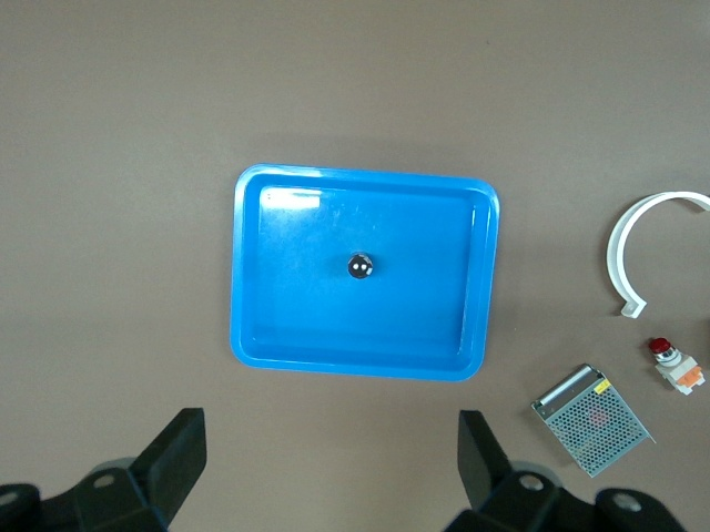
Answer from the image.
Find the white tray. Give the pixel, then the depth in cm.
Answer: white tray not found
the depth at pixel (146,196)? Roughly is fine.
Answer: about 57 cm
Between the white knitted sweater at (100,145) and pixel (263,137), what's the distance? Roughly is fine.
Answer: white knitted sweater not visible
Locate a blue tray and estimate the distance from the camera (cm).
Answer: (250,333), 58 cm
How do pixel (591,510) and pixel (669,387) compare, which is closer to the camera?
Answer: pixel (591,510)
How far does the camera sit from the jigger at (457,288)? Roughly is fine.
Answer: not in the image
